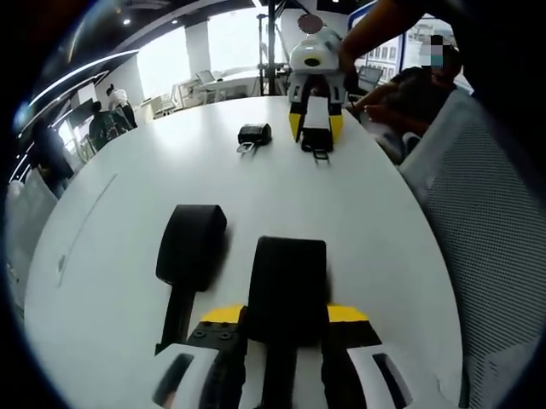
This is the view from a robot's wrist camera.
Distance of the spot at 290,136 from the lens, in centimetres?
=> 30.7 centimetres
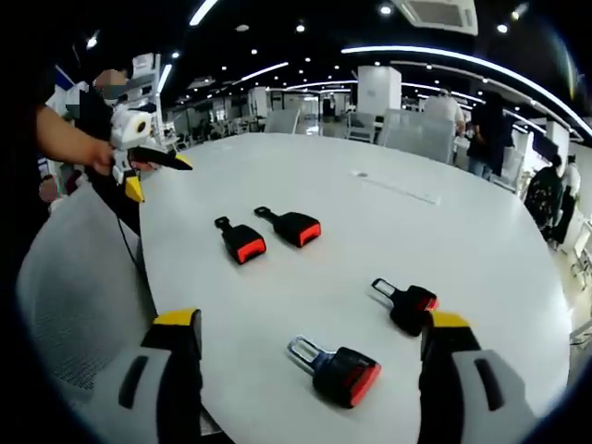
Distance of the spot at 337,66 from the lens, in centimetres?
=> 474.7 centimetres
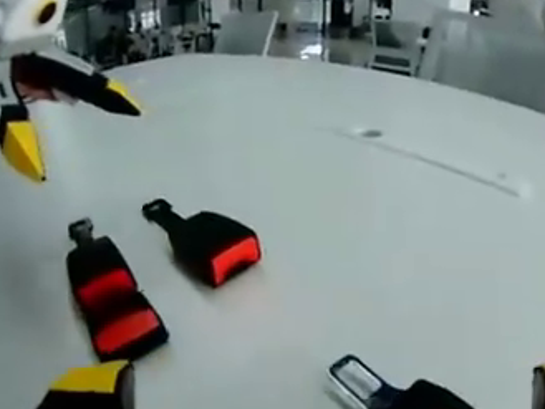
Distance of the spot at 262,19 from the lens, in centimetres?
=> 157.4 centimetres
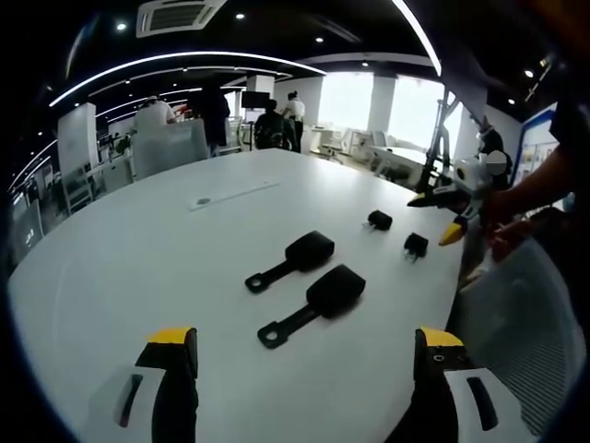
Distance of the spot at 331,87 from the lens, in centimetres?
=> 408.2 centimetres
